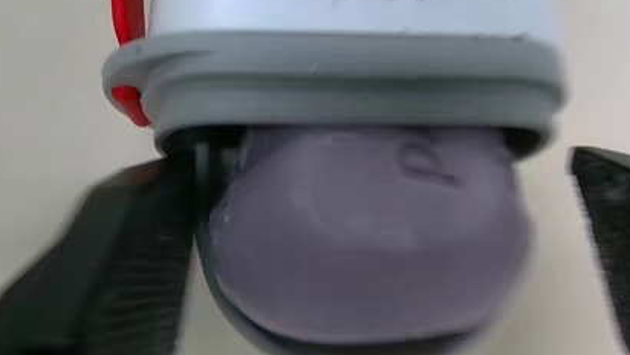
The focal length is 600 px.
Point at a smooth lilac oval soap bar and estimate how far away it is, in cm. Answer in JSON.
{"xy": [357, 237], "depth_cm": 7.7}
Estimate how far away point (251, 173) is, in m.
0.08
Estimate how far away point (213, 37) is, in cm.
7.6
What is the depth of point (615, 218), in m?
0.09
